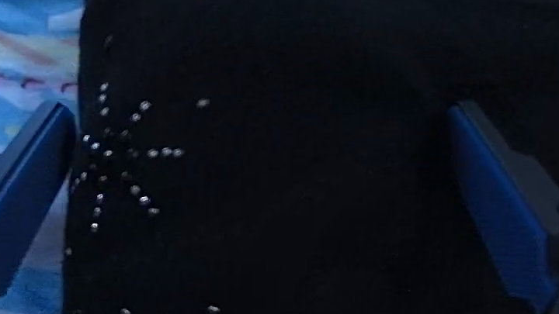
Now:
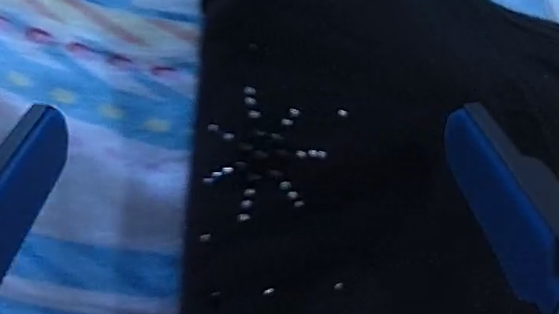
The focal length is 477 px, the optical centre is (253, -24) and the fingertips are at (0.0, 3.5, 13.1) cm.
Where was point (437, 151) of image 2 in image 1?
[335, 132]
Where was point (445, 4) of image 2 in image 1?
out of view
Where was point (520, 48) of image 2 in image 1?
out of view
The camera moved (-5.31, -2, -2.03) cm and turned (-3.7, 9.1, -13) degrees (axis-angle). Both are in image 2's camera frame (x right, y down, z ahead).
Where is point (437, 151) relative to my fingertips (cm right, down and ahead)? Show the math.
Same point in image 1: (335, 132)
Lens distortion: too large to triangulate
Depth ≈ 11.1 cm
Right of the camera ≈ 4.8 cm
Down from the camera ≈ 4.5 cm
Offset = (right, down, depth) - fingertips = (4.8, 4.5, 11.1) - (0.0, 3.5, 13.1) = (4.8, 1.0, -2.0) cm
Between the fingers? maybe
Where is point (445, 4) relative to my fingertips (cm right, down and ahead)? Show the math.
Same point in image 1: out of view, so can't triangulate
Depth ≈ 15.0 cm
Right of the camera ≈ 6.4 cm
Down from the camera ≈ 0.9 cm
Offset = (right, down, depth) - fingertips = (6.4, 0.9, 15.0) - (0.0, 3.5, 13.1) = (6.4, -2.6, 1.9) cm
Between the fingers? no
